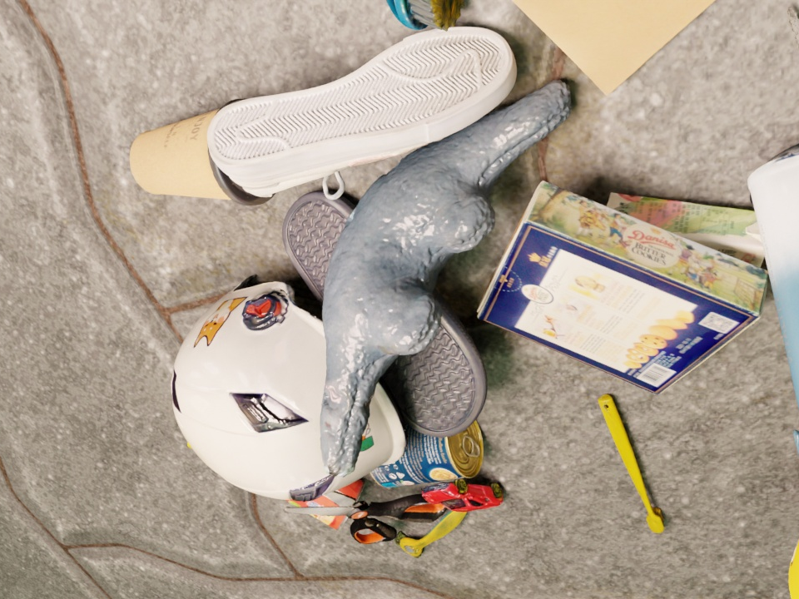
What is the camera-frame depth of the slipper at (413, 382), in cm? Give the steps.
Edge pixels: (304, 194), (471, 423)
Actual span across the view ~ 27.4 cm
Span in the image = sqrt((471 - 304)**2 + (423 - 194)**2) = 283 px
Focal length ~ 760 px
Distance from the camera = focal length * actual span / span in the image = 760 * 27.4 / 283 = 73.6 cm
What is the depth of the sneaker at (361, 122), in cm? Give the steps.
Edge pixels: (217, 167), (513, 54)
Actual span across the view ~ 25.1 cm
Span in the image = sqrt((513 - 217)**2 + (167 - 54)**2) = 317 px
Distance from the camera = focal length * actual span / span in the image = 760 * 25.1 / 317 = 60.2 cm
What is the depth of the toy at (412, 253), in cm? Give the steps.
Edge pixels: (562, 81), (327, 471)
Actual span across the view ~ 37.2 cm
Span in the image = sqrt((562 - 327)**2 + (471 - 81)**2) = 455 px
Distance from the camera = focal length * actual span / span in the image = 760 * 37.2 / 455 = 62.1 cm
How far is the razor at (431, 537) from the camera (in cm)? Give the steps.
Edge pixels: (397, 544), (466, 513)
Actual span across the view ~ 9.5 cm
Span in the image = sqrt((466 - 397)**2 + (544 - 513)**2) = 76 px
Distance from the camera = focal length * actual span / span in the image = 760 * 9.5 / 76 = 95.0 cm
